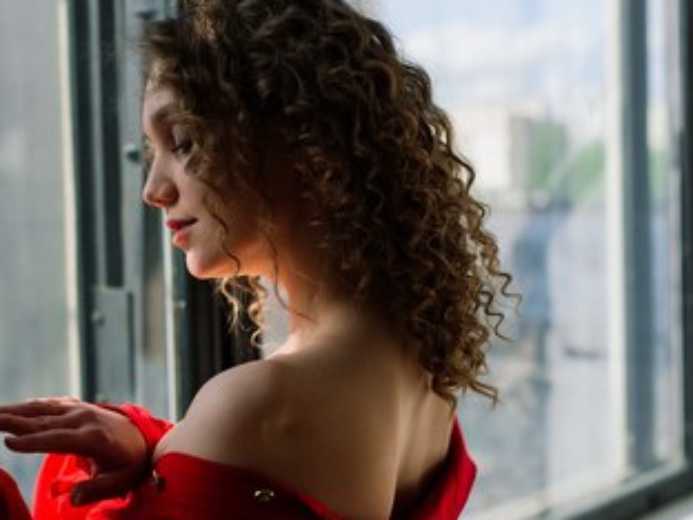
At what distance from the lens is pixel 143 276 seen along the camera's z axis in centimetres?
170

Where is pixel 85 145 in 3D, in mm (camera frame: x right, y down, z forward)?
(-318, -139, 1656)

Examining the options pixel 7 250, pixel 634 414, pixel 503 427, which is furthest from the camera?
pixel 634 414

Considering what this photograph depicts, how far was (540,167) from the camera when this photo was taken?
8.88 feet

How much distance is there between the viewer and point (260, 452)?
1.04 metres

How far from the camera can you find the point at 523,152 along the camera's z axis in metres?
2.65

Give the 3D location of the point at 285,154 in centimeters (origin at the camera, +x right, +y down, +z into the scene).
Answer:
(-5, -9, 112)

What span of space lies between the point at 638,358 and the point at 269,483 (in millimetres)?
2178

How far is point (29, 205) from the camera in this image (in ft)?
5.25

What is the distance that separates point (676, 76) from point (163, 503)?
237 cm

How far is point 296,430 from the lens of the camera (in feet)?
3.49

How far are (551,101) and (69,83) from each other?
1.32 metres

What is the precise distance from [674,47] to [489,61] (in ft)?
2.58

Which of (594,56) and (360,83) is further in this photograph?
(594,56)

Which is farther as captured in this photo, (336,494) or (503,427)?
(503,427)

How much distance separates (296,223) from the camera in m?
1.14

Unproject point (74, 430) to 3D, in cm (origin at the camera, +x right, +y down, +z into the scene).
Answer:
(-21, 13, 105)

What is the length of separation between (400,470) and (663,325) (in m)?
2.05

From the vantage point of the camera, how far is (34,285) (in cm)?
161

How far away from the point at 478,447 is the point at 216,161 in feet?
5.00

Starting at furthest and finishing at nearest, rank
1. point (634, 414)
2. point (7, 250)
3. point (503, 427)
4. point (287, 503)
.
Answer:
point (634, 414)
point (503, 427)
point (7, 250)
point (287, 503)

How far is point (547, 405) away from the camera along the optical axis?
2.76 metres

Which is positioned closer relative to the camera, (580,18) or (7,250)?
(7,250)
